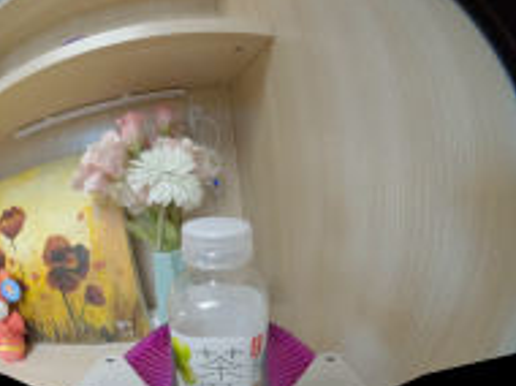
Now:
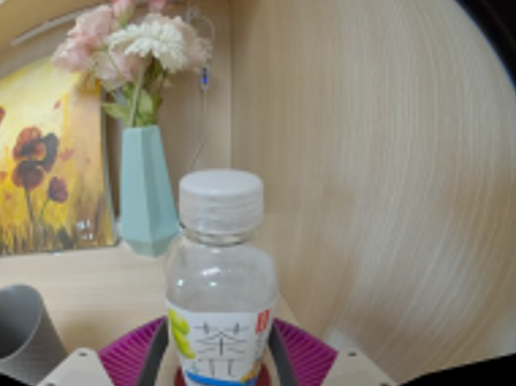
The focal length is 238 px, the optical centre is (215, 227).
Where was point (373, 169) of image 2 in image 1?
[354, 319]
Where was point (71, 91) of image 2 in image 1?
[93, 204]
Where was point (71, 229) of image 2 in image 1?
[112, 327]
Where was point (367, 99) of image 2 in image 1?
[356, 270]
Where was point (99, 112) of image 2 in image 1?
[123, 227]
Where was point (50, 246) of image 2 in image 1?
[92, 339]
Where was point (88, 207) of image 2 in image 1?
[126, 311]
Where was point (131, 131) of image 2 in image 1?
[160, 255]
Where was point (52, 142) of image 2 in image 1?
[83, 253]
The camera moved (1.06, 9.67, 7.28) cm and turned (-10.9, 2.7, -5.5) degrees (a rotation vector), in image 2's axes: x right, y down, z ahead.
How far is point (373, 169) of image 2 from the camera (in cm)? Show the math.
Same point in image 1: (354, 319)
Lens distortion: too large to triangulate
Depth by eye ≈ 12.5 cm
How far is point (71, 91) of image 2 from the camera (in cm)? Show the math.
Same point in image 1: (93, 204)
Lens distortion: too large to triangulate
Depth by eye ≈ 30.9 cm
